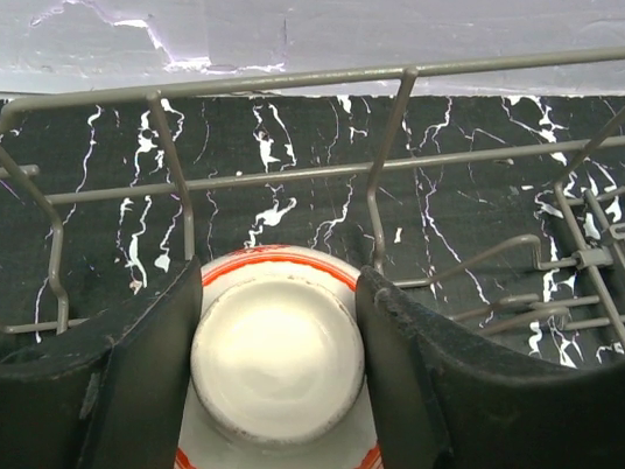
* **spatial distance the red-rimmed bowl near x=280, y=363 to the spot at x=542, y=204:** 18.6 centimetres
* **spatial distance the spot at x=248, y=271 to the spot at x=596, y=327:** 17.0 centimetres
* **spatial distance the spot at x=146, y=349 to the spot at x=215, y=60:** 20.8 centimetres
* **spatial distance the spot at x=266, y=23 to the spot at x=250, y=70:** 3.2 centimetres
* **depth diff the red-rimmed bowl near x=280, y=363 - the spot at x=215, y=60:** -14.2 centimetres
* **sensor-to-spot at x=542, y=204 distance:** 24.2 centimetres
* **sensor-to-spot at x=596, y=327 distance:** 21.5 centimetres
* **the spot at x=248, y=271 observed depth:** 13.7 centimetres
